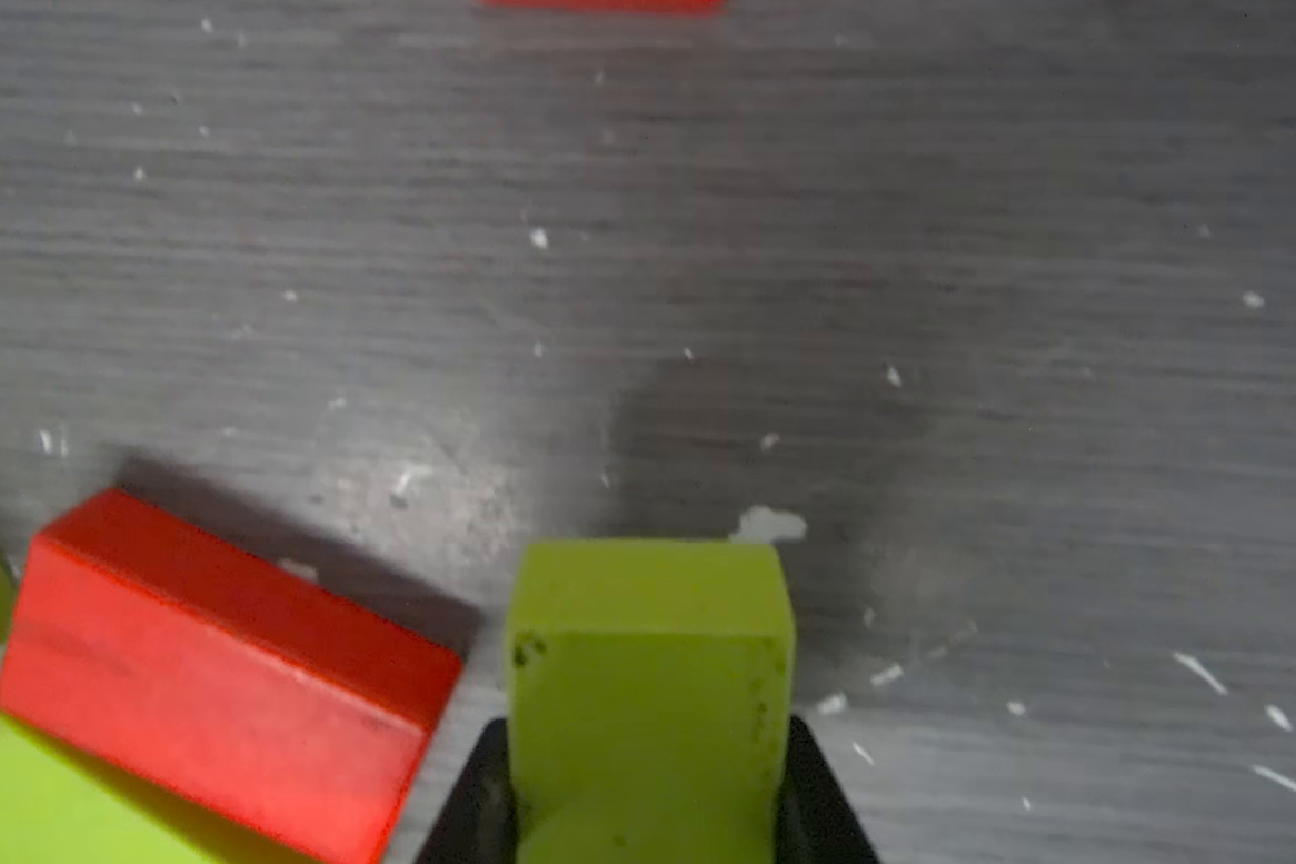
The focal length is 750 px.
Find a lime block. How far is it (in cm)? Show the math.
Location: (648, 635)
Edge pixels: (509, 763), (785, 763)
Apparent span = 785 - 509 = 276 px
True span: about 2.8 cm
Depth = focal length * true span / apparent span = 750 * 2.8 / 276 = 7.6 cm
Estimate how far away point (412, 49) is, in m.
0.092
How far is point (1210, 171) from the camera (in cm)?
8.8
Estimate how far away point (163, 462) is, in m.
0.109
